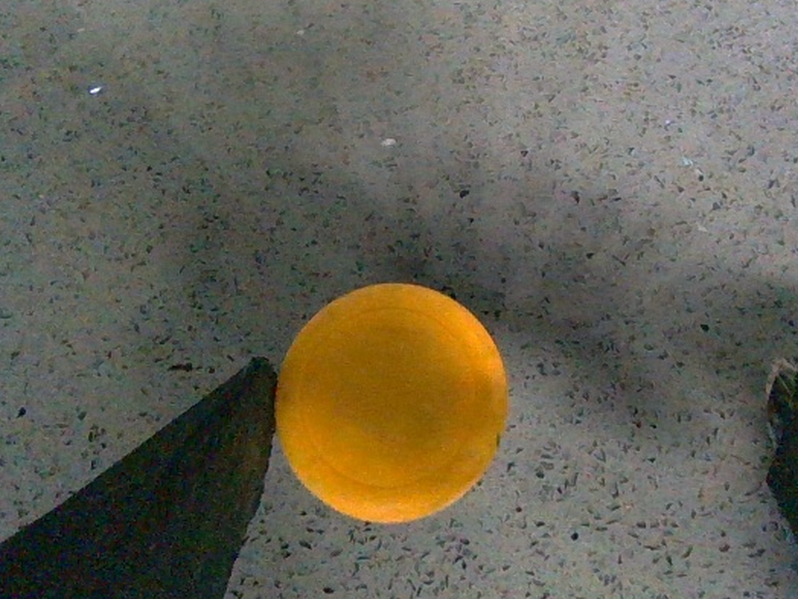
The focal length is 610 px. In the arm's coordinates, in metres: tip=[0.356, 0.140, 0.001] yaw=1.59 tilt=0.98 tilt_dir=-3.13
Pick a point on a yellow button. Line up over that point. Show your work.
Yellow button: pixel (392, 401)
Where the gripper would land: (517, 383)
Offset right in the picture ~ -0.020 m
Offset up in the picture ~ -0.005 m
Picture right, in the arm's axes = (cos(yaw), sin(yaw)) = (cos(1.59), sin(1.59)) = (-0.019, 1.000)
Picture up, in the arm's axes = (-sin(yaw), cos(yaw)) = (-1.000, -0.019)
Move = offset right * picture right + offset up * picture up = -0.020 * (-0.019, 1.000) + (-0.005) * (-1.000, -0.019) = (0.005, -0.020) m
Target = tip + move = (0.356, 0.140) + (0.005, -0.020) = (0.361, 0.120) m
Length of the move = sqrt(0.005**2 + (-0.020)**2) = 0.021 m
Lined up before the move (within 0.02 m)? 0.021 >= 0.02, so no
